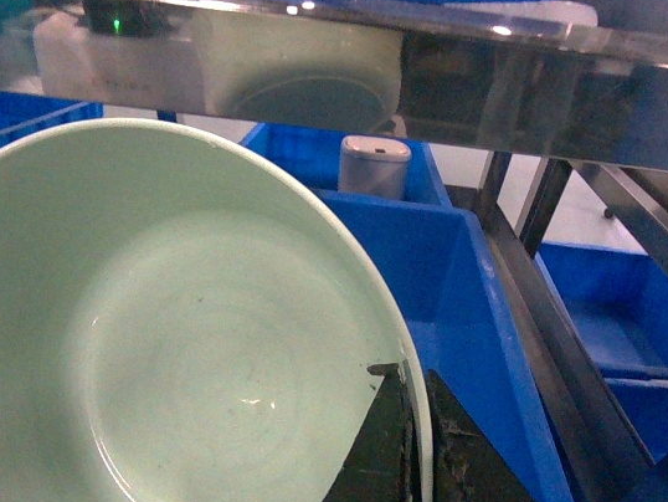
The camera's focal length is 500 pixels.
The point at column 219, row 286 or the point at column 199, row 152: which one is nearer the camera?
The point at column 199, row 152
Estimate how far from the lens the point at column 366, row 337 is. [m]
0.100 m
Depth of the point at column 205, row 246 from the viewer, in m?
0.124 m
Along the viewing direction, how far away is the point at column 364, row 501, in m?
0.064 m
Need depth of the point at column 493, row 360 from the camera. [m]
0.399 m
